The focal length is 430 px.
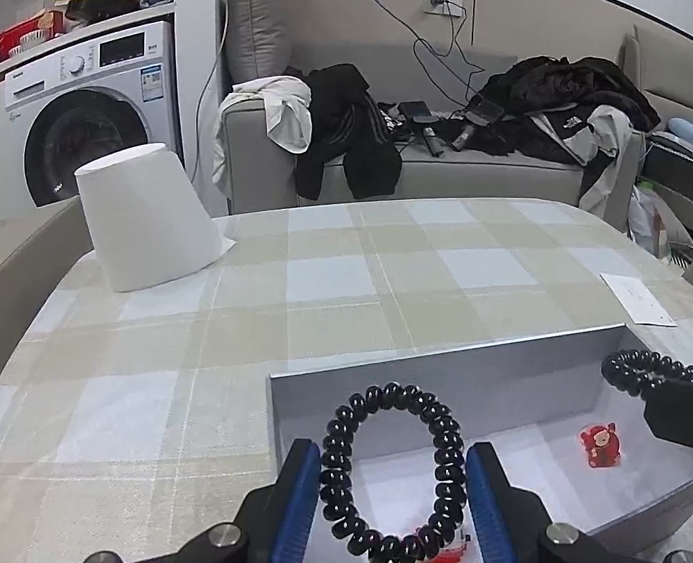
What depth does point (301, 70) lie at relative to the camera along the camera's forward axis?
1.492 meters

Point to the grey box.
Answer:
[443, 355]

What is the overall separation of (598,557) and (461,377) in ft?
0.411

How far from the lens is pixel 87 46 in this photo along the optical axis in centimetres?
97.3

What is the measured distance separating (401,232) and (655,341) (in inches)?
10.75

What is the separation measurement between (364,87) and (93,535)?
4.538 ft

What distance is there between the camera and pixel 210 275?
380mm

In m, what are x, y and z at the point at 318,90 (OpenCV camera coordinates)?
(-0.096, -0.583, 1.211)

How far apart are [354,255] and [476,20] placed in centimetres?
172.4

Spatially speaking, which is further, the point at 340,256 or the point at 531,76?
the point at 531,76

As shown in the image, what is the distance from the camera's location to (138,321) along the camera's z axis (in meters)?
0.319

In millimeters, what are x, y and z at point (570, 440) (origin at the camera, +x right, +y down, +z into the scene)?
(121, 83, 197)

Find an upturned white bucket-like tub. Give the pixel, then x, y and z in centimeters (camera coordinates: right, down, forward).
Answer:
(146, 217), at (-17.6, -6.1, 34.6)

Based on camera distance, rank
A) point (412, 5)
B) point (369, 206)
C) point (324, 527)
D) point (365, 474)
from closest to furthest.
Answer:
point (324, 527) < point (365, 474) < point (369, 206) < point (412, 5)

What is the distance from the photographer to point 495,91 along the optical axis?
1.409 metres

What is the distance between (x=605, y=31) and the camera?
1598 mm

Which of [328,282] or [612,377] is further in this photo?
[328,282]

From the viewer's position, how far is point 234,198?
1121 millimetres

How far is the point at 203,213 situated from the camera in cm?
41.3

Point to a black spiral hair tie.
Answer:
(392,486)
